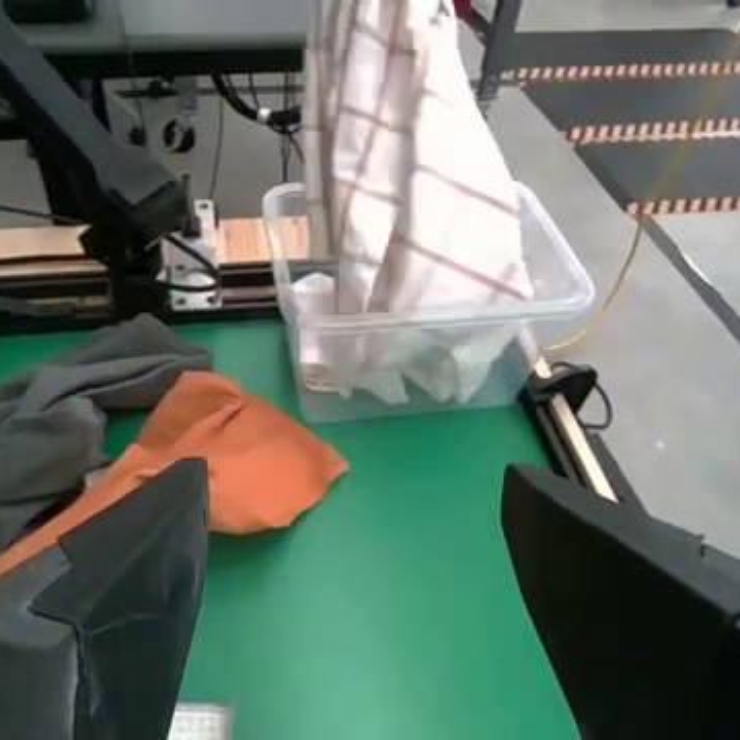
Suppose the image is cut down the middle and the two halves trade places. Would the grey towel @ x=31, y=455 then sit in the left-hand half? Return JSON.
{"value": "no"}

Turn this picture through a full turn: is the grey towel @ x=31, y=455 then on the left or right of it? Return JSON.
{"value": "left"}

